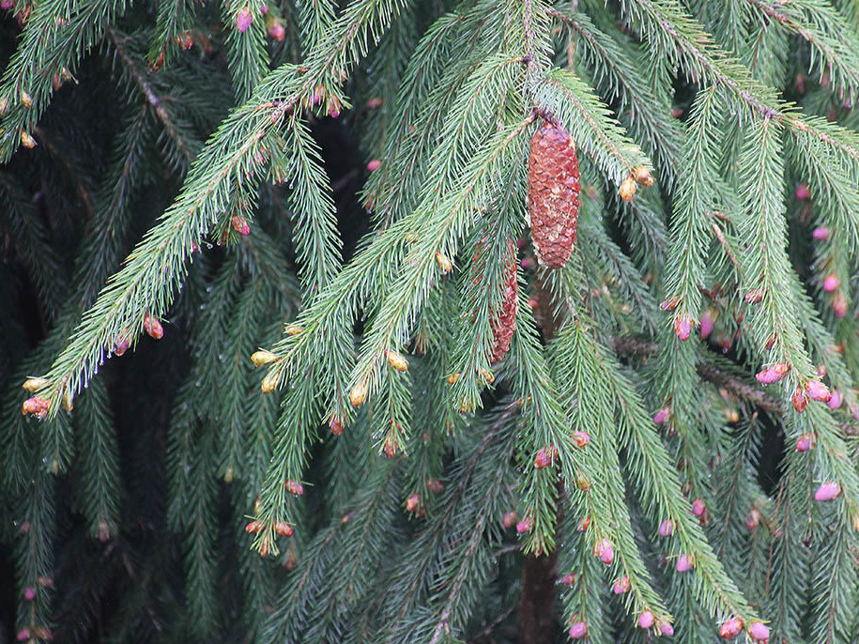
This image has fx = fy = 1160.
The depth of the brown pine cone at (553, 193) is 809 mm.
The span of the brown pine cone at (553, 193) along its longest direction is 102 mm.
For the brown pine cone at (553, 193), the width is 35 mm.
